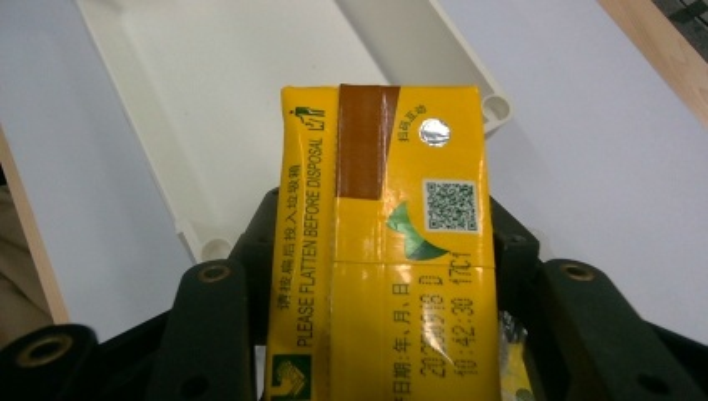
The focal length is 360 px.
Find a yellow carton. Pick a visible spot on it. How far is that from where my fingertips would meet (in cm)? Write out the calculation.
Where the fingertips would meet: pixel (382, 221), depth ≈ 11.2 cm
Yellow carton: pixel (394, 304), depth ≈ 6.9 cm
Ahead = object depth - fingertip depth = 6.9 - 11.2 = -4.3 cm
Right of the fingertips ≈ -0.1 cm
Down from the fingertips ≈ 1.3 cm
Total distance = sqrt(ahead^2 + right^2 + down^2) = sqrt((-4.3)^2 + (-0.1)^2 + 1.3^2) = 4.5 cm
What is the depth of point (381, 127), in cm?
8.0
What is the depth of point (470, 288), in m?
0.070
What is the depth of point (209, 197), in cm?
26.7
